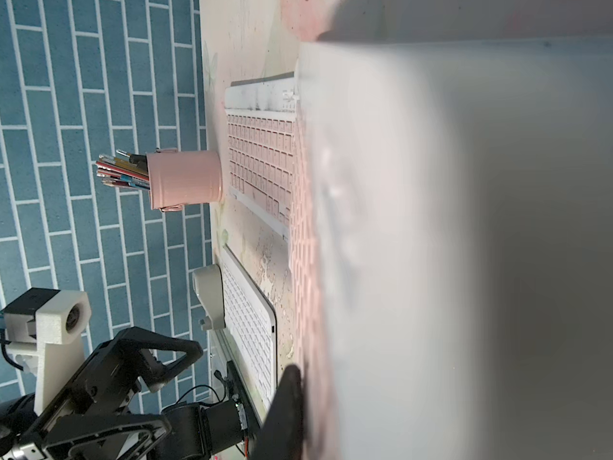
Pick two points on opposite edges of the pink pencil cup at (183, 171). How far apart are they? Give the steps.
Actual size ≈ 8.3 cm
Edges: (182, 152), (187, 204)
Size in pixels = √((187 - 182)² + (204 - 152)²) = 52 px
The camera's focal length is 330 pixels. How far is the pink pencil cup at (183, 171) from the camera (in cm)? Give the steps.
Distance from the camera = focal length × actual size / size in pixels = 330 × 8.3 / 52 = 52.7 cm
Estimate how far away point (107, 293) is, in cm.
68.1
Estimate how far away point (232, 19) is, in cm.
43.4
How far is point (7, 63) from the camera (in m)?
0.535
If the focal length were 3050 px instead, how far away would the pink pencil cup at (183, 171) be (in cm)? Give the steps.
Distance from the camera = focal length × actual size / size in pixels = 3050 × 8.3 / 52 = 486.8 cm
